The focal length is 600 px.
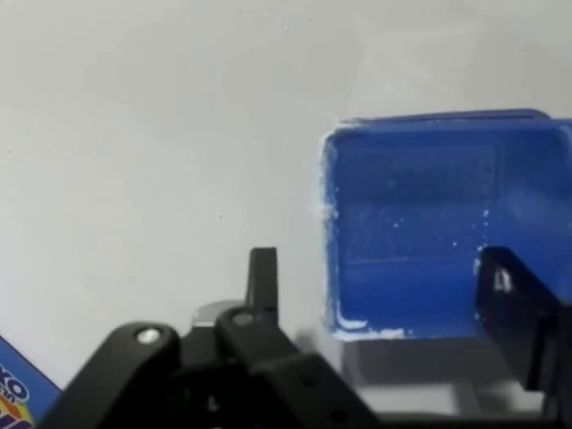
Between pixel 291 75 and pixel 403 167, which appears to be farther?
pixel 291 75

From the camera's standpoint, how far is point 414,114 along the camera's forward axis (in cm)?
24.3

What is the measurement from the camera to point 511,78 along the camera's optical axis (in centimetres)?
24.4

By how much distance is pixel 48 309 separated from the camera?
246mm

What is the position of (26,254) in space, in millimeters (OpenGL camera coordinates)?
(-105, -16, -242)

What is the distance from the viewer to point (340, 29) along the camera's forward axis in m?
0.23

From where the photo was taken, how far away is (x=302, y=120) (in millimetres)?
240

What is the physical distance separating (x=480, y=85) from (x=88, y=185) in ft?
0.53

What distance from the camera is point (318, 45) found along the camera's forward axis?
0.23 meters

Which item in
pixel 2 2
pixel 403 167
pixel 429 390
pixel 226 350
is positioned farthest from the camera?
pixel 429 390

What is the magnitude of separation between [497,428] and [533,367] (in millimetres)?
47

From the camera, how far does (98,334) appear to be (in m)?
0.25

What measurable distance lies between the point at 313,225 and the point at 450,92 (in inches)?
3.03

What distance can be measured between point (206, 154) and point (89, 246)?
2.40 inches

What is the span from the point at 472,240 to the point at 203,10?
0.428ft

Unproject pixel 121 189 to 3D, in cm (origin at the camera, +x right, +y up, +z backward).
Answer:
(-6.6, 1.0, -24.0)

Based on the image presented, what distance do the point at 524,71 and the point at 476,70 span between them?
0.02m

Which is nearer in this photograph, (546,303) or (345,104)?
(546,303)

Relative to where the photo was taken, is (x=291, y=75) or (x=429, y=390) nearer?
(x=291, y=75)

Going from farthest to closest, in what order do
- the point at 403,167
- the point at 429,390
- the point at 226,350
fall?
1. the point at 429,390
2. the point at 403,167
3. the point at 226,350

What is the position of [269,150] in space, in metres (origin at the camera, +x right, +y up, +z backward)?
(-0.007, 0.026, -0.241)

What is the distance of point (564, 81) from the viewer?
0.809 ft

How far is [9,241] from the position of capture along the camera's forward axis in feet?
0.79
